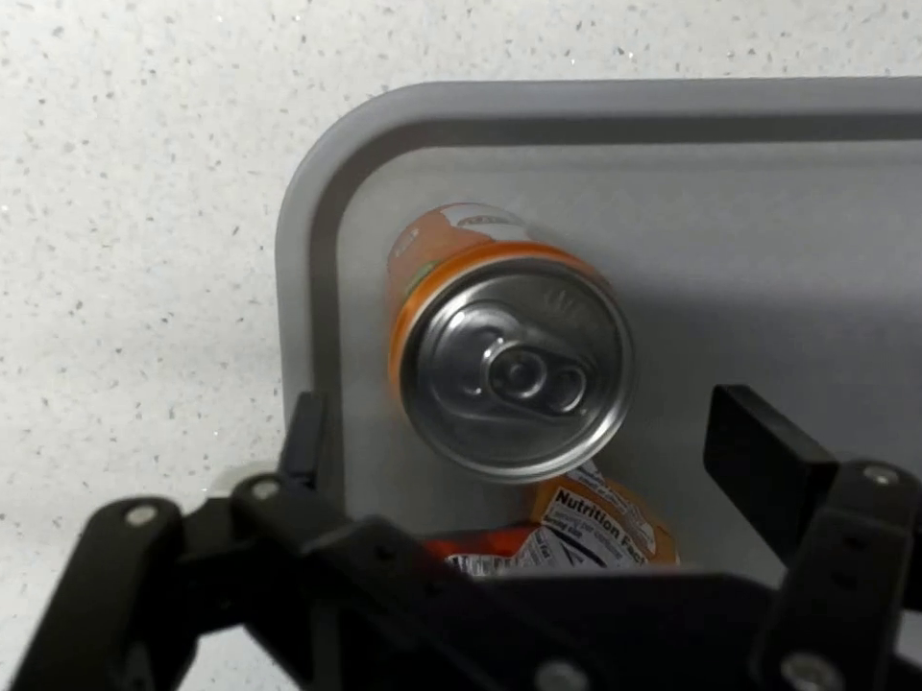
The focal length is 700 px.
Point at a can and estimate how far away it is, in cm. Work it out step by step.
Pixel: (511, 342)
Edge pixels: (389, 345), (631, 340)
Size in the image = sqrt((631 - 389)^2 + (345 - 340)^2) = 242 px
Real size ≈ 5.4 cm
Distance from the camera = focal length * real size / size in the image = 700 * 5.4 / 242 = 15.6 cm
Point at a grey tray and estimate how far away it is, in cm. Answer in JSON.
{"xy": [776, 204], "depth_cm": 25.1}
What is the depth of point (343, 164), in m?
0.230
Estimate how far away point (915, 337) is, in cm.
26.6
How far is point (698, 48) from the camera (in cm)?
23.9
